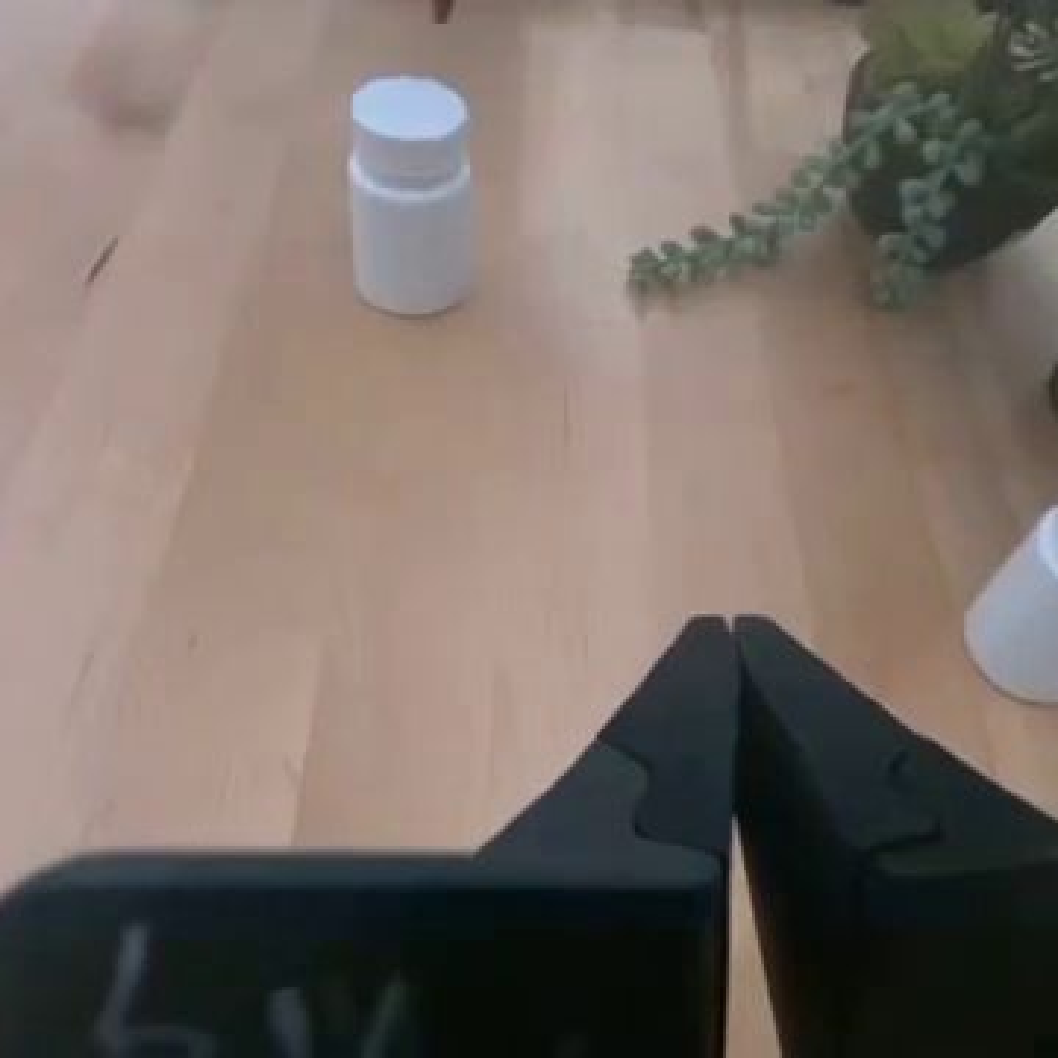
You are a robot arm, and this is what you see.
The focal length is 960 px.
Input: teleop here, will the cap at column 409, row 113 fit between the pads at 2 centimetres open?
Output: No.
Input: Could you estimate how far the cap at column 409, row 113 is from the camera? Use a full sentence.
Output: The distance from the camera to the cap at column 409, row 113 comes out to 29.5 centimetres.
